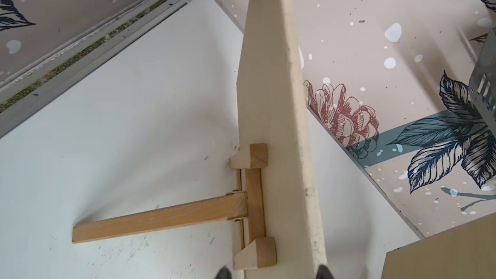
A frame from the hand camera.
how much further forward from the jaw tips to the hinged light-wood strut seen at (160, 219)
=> 12.7 cm.
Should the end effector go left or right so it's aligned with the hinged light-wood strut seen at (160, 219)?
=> Left.
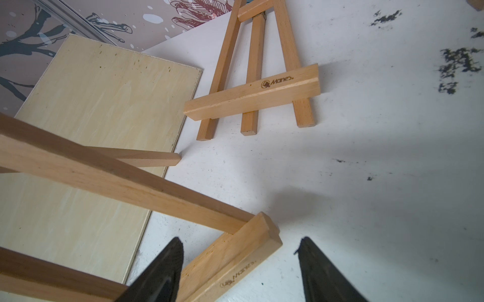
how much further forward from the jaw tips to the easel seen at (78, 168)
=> 1.1 cm.
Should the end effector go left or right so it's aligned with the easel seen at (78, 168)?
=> Left.
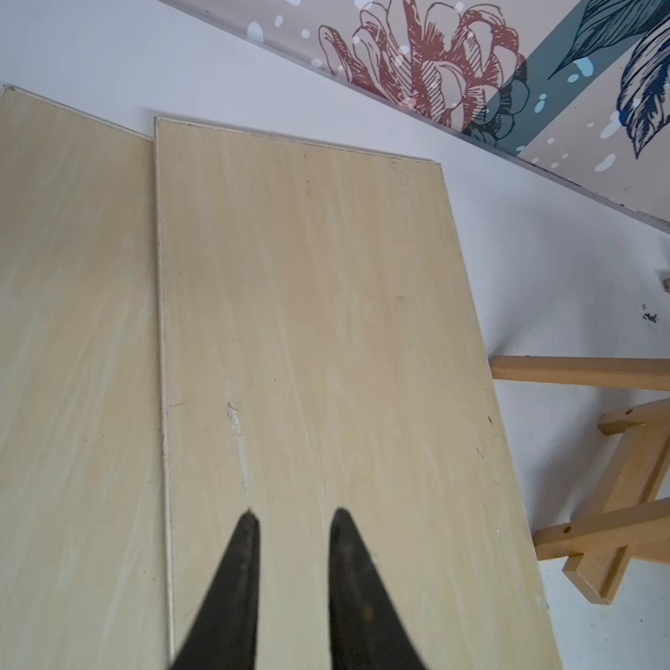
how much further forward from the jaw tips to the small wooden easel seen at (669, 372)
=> 16.8 cm.
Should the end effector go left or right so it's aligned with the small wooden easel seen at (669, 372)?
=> Right.
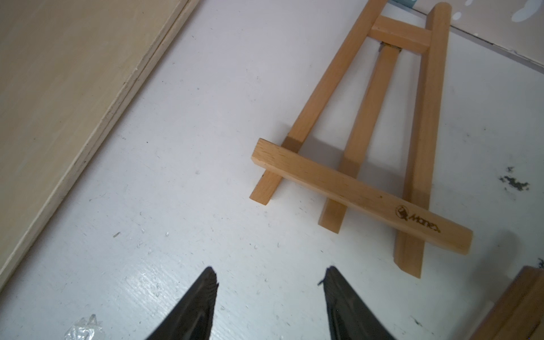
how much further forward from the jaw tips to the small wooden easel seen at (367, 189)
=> 7.5 cm.
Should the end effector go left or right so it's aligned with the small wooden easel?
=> Right.
